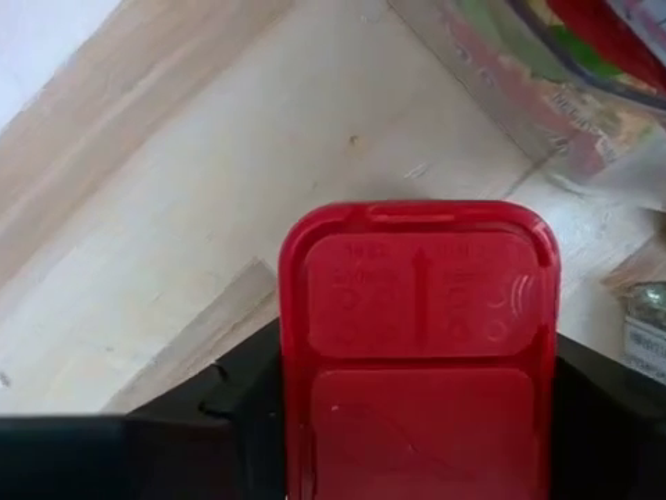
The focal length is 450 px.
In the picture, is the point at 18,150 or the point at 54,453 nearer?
the point at 54,453

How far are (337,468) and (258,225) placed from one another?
0.310 feet

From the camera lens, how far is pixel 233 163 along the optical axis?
0.155 metres

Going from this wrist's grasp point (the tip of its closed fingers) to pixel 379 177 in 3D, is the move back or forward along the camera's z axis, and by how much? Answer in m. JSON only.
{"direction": "forward", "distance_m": 0.044}

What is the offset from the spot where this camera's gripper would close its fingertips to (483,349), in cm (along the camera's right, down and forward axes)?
(0.7, -0.3, -3.3)

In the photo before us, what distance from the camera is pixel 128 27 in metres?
0.153

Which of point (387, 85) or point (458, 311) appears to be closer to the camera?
point (458, 311)

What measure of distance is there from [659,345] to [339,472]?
0.109 m

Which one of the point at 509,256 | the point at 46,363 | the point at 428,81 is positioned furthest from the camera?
the point at 46,363

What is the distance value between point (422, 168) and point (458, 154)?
13mm

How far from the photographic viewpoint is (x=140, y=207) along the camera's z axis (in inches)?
6.27

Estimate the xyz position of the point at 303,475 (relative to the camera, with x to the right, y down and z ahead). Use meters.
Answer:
(-0.005, 0.040, 0.080)

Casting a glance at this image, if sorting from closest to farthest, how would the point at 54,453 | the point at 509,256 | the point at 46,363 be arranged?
1. the point at 54,453
2. the point at 509,256
3. the point at 46,363

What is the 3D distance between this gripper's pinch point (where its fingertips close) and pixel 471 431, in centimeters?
3.5

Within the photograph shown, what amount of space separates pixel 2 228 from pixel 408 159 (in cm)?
14.3

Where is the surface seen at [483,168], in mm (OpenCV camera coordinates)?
(51, -27, 149)

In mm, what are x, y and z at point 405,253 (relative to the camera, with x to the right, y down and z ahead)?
(12, 1, 75)

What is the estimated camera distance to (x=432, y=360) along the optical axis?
0.249ft

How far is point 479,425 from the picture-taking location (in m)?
0.075

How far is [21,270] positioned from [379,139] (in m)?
0.133

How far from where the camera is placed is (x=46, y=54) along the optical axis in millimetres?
156

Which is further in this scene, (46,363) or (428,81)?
(46,363)

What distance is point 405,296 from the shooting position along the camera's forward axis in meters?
0.075

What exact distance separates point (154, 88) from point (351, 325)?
120mm

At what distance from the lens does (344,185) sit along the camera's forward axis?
6.03 inches

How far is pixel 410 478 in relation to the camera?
0.255 ft

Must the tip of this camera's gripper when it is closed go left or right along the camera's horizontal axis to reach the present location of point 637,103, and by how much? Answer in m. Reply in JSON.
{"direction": "right", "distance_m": 0.031}
